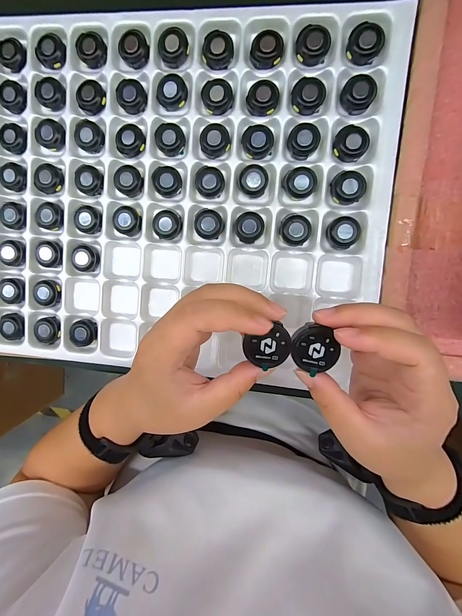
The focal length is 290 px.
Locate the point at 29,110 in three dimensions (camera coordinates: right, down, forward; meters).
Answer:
(-0.218, -0.212, 0.280)

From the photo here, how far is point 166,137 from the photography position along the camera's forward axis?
10.94 inches

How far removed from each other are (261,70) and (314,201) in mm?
135

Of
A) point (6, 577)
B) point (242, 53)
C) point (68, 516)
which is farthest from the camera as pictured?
point (242, 53)

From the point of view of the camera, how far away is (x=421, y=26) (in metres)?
0.258

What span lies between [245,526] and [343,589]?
0.067m

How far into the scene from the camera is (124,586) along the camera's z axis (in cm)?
17.2

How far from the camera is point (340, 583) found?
0.653 feet

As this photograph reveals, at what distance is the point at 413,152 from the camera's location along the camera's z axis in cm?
26.6

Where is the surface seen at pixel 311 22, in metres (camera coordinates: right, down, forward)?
(0.071, -0.263, 0.263)

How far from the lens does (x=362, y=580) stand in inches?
8.02

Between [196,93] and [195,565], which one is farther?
[196,93]

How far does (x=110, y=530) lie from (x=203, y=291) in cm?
17.2

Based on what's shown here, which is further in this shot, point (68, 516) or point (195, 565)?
point (68, 516)

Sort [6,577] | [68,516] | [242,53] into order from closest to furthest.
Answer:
[6,577], [68,516], [242,53]

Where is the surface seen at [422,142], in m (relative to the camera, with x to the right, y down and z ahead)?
(0.164, -0.146, 0.264)

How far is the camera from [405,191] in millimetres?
270

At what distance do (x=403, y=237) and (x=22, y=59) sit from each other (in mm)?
423

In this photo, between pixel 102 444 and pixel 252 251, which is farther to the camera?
pixel 252 251

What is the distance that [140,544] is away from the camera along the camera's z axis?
0.191 meters

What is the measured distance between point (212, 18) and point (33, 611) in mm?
459

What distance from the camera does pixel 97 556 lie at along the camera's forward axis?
17.6 centimetres

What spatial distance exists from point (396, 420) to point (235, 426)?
207 millimetres
